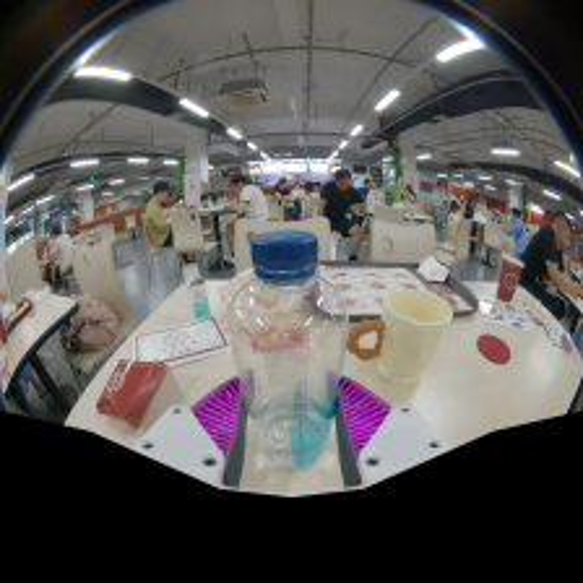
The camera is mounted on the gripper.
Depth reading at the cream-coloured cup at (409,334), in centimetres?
Approximately 22 cm
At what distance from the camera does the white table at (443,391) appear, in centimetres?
Approximately 23 cm
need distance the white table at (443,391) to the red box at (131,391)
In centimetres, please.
Approximately 40 cm
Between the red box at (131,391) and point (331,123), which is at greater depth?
Point (331,123)
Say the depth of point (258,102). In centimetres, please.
Approximately 316 cm
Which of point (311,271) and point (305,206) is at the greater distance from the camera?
Point (305,206)
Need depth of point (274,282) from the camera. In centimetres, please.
Approximately 9 cm
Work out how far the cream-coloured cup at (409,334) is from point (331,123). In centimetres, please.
Approximately 725 cm
